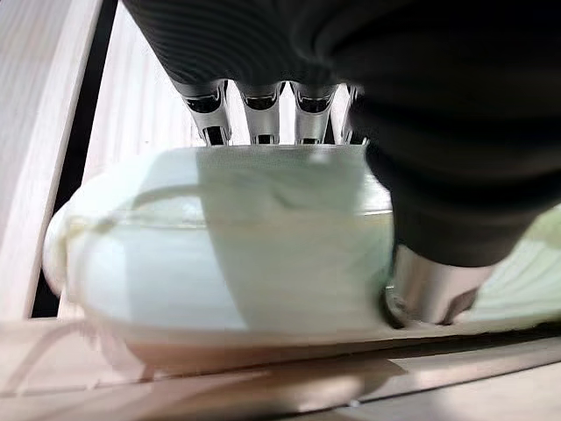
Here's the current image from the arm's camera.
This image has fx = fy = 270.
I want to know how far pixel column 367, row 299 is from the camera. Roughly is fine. Depth: 9 centimeters.
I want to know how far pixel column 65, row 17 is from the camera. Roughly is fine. Depth: 20 centimeters.
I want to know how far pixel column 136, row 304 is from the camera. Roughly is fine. Depth: 9 centimeters.
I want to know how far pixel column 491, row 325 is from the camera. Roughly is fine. Depth: 11 centimeters.
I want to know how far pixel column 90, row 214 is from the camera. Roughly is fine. Depth: 10 centimeters.
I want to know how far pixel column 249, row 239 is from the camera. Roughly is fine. Depth: 10 centimeters.
